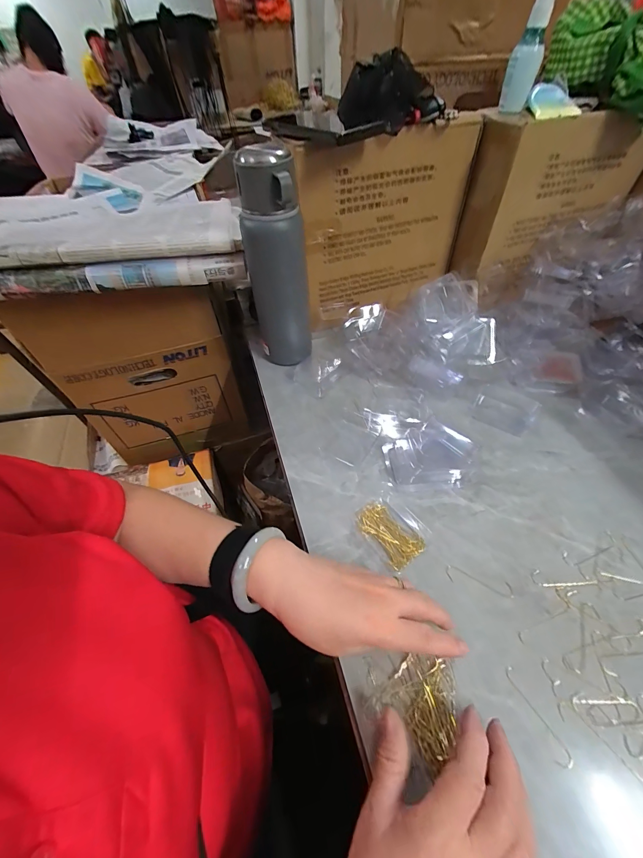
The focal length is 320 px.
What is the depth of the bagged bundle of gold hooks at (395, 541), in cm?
35.2
